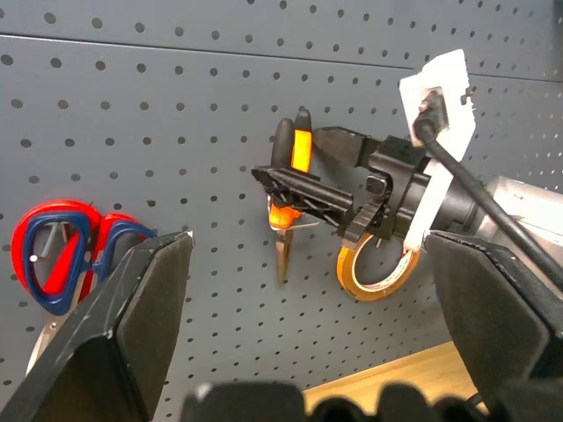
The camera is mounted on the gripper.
How far from the camera would you say point (491, 207) is?
Roughly 15.4 cm

Which one is farther, camera-wise: point (184, 378) or point (261, 218)?
Point (184, 378)

Point (288, 308) vs point (145, 36): is the first one nearer the camera? True or false?
False

